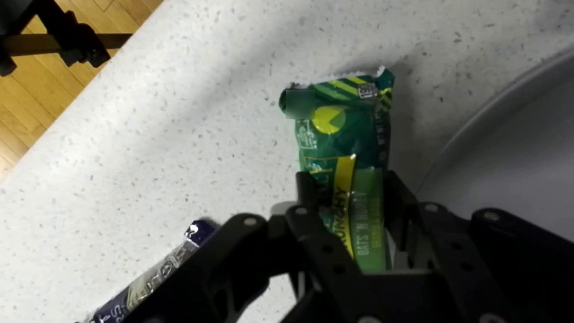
At what distance from the camera does point [258, 89] appear?
[a] 13.0 centimetres
[b] 29.3 centimetres
[c] 19.5 centimetres
[d] 43.9 centimetres
c
Point [349, 69] or point [355, 299]: which one is nearer the camera?
[a] point [349, 69]
[b] point [355, 299]
b
At what distance from the camera does point [187, 62] appear?
[a] 6.8 centimetres
[b] 13.7 centimetres
[c] 9.7 centimetres
[d] 19.5 centimetres
d
Determine whether point [468, 262] is positioned farther from the camera than point [370, 200].
[a] No
[b] Yes
a
